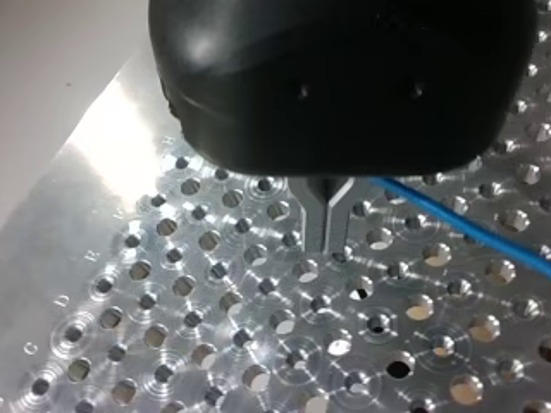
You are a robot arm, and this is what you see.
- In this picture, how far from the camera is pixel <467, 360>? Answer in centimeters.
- About 15.6 cm
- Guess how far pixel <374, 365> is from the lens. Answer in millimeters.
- About 161 mm
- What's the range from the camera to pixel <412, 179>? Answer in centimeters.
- About 19.5 cm
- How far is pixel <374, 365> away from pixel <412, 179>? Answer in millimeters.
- About 71 mm
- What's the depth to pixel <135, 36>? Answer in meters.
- About 0.285 m
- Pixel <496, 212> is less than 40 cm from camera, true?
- Yes
